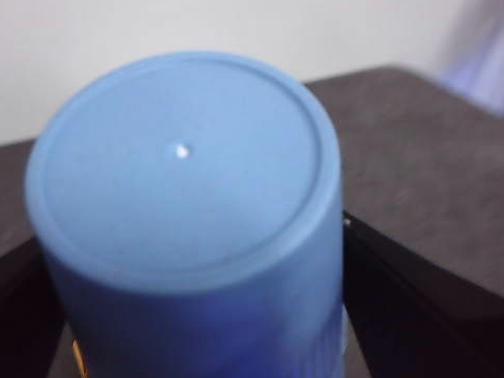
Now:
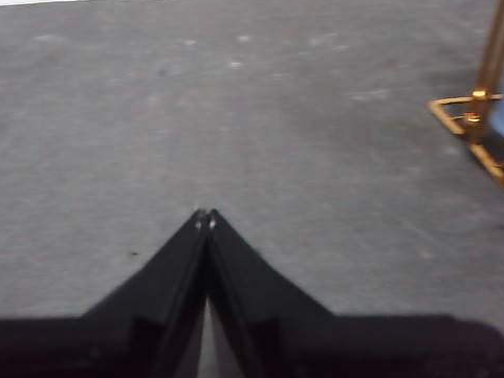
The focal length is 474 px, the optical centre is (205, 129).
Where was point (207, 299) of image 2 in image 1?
on the gripper
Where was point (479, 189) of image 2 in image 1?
out of view
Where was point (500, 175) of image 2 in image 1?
out of view
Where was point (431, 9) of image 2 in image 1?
hidden
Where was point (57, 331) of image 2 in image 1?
on the gripper
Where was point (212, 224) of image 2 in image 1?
on the gripper
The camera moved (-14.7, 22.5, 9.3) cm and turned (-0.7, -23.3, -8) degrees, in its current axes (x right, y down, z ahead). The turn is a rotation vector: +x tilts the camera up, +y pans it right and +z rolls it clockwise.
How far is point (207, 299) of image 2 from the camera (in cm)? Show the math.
In image 1: it moves with the camera, so can't triangulate
Estimated depth ≈ 12.1 cm
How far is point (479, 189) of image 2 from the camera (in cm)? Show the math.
In image 1: out of view, so can't triangulate
Estimated depth ≈ 31.7 cm
